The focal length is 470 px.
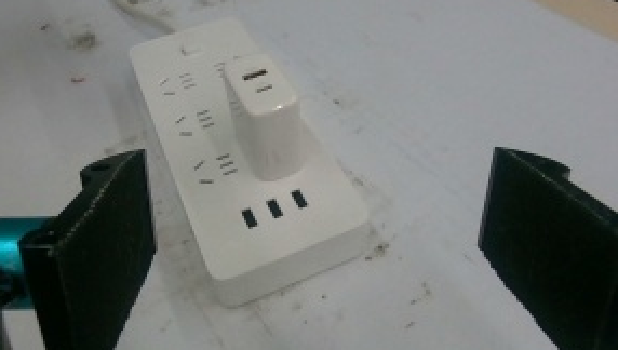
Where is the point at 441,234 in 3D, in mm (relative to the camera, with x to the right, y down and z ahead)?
(73, 33, 263)

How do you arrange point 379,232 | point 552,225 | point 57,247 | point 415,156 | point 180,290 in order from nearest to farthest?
1. point 57,247
2. point 552,225
3. point 180,290
4. point 379,232
5. point 415,156

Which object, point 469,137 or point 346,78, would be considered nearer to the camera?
point 469,137

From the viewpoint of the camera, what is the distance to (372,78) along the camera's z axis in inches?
13.97

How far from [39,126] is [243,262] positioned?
0.216m

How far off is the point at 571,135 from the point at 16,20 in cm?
47.5

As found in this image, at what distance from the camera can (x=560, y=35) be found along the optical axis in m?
0.380

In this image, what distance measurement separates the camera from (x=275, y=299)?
0.240 metres

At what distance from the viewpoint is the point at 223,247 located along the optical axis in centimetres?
22.7

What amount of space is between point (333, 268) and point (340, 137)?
0.100 metres

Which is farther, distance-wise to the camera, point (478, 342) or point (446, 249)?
point (446, 249)

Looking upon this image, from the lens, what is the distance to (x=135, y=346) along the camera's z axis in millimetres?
224

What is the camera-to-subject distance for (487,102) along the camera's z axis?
0.333m

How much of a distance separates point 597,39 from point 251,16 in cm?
27.5

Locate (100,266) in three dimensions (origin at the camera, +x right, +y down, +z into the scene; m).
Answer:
(-0.039, 0.017, 0.084)

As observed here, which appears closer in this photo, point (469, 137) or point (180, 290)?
point (180, 290)

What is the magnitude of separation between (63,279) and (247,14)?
38.6cm

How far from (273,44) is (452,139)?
0.549 ft

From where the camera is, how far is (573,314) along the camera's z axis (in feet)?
0.284

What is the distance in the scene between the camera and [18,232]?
3.10 inches

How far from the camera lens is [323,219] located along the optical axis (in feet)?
0.775

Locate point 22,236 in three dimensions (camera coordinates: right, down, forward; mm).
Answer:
(-47, 10, 73)

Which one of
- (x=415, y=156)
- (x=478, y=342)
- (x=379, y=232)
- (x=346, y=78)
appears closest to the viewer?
(x=478, y=342)
